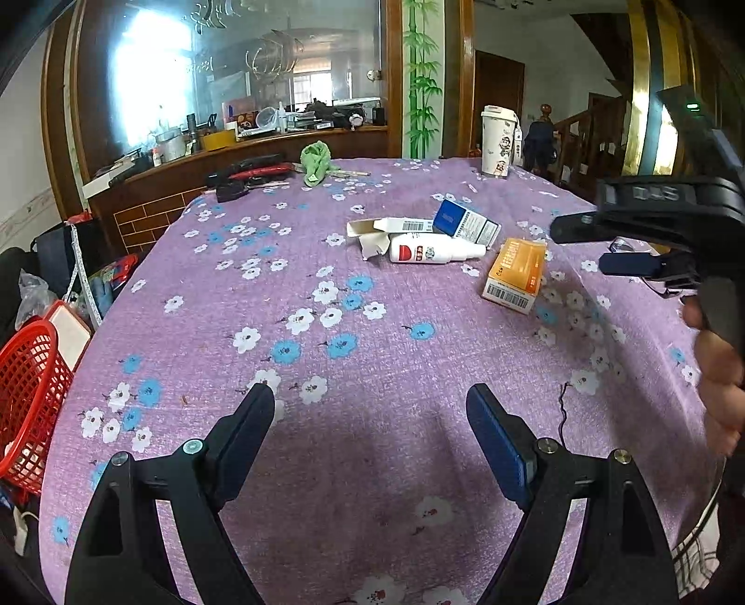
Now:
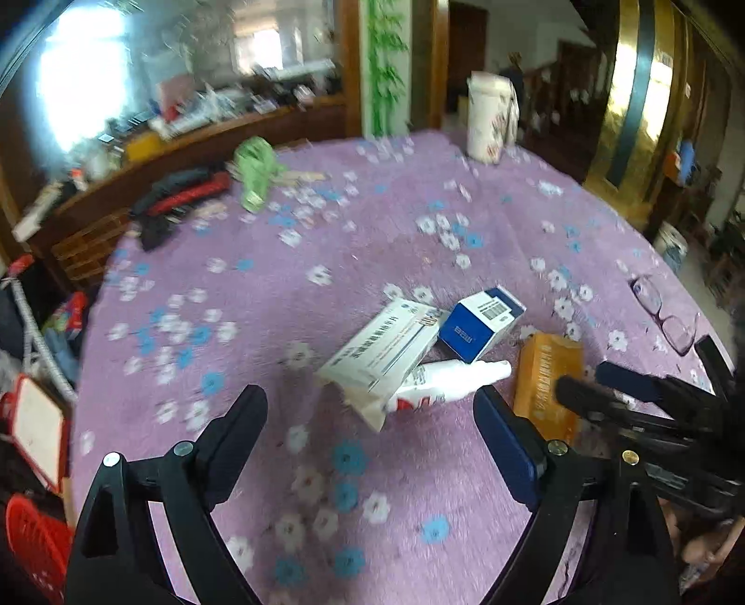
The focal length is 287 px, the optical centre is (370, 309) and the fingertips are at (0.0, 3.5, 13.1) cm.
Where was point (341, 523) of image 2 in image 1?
[343, 317]
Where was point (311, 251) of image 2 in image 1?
[352, 202]
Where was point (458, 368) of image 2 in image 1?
[444, 237]
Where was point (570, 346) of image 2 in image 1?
[535, 245]
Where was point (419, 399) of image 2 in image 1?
[415, 246]
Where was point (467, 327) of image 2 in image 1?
[451, 213]
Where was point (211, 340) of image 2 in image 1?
[270, 235]
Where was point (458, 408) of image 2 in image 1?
[446, 270]
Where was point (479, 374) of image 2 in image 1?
[461, 248]
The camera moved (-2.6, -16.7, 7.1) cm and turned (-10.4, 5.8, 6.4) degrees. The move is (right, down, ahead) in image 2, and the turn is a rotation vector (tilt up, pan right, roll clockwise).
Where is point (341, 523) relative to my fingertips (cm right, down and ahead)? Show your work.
Same point in image 1: (343, 317)
Lens distortion: too large to triangulate
Estimated depth ≈ 14.5 cm
Right of the camera ≈ -1.9 cm
Down from the camera ≈ 13.7 cm
Offset = (right, down, depth) - fingertips = (-1.9, 13.7, 14.5) - (0.0, 3.5, 13.1) = (-1.9, 10.2, 1.4) cm
Is that point where the fingertips would close? no
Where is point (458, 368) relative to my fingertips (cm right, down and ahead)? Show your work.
Same point in image 1: (444, 237)
Lens distortion: small
Without the rotation = (444, 237) rotated by (10.4, -5.8, -6.4) degrees = (406, 174)
Parallax in y = 174 - 368 = -194 px
Pixels from centre = 174 - 309 = -135 px
Depth = (focal length × move down - pixels from centre × move ahead) / parallax = (287 × (-16.7) - (-135) × 7.1) / (-194) = (-4792.9 - (-958.5)) / (-194) = -3834.4 / (-194) = 19.8 cm
Right of the camera ≈ 6.4 cm
Down from the camera ≈ 4.3 cm
Offset = (right, down, depth) - fingertips = (6.4, 4.3, 19.8) - (0.0, 3.5, 13.1) = (6.4, 0.8, 6.7) cm
Is that point where the fingertips would close? no
